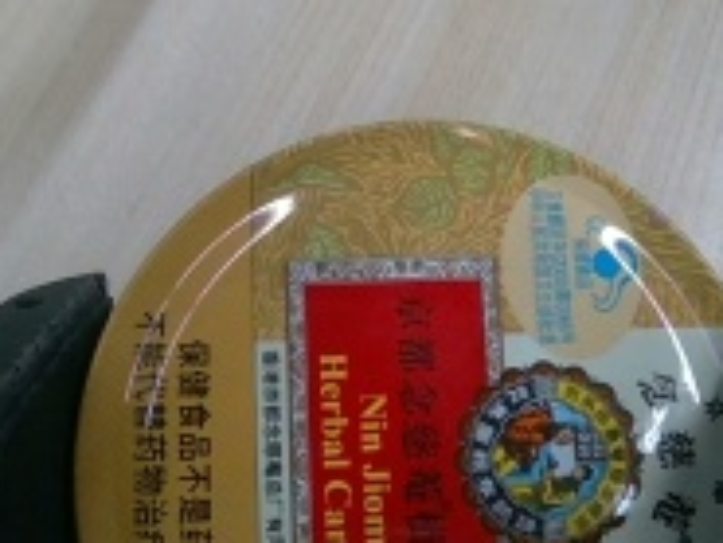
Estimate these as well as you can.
In terms of distance to the camera, between the surface at (x=41, y=314) and the surface at (x=705, y=138) the larger belongs to the surface at (x=705, y=138).
The 3D distance between the surface at (x=103, y=455) and the surface at (x=498, y=103) comes to 0.105 m.
The camera is separated from the surface at (x=467, y=490) by 0.073 m.
